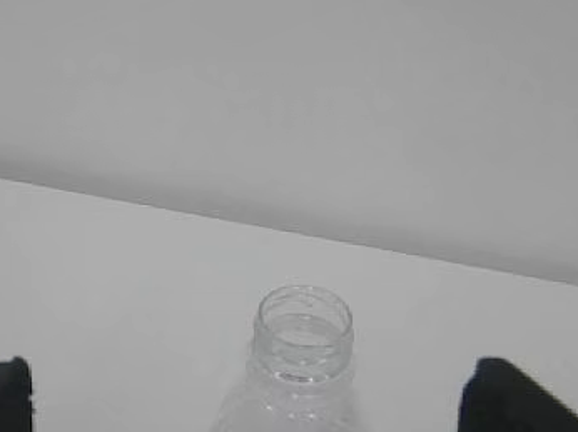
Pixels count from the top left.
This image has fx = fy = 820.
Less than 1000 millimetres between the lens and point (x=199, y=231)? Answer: yes
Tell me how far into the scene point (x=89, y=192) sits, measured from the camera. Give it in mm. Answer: 604 millimetres
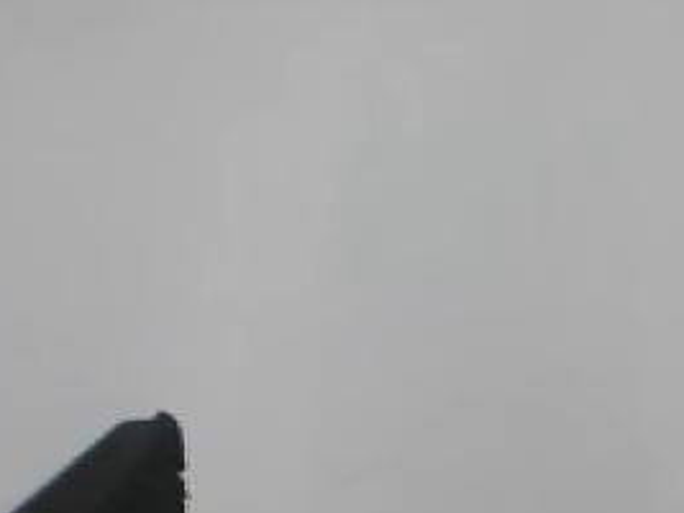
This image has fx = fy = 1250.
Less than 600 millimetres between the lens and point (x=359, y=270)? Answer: yes
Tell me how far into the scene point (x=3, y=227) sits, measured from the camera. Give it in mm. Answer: 422 millimetres
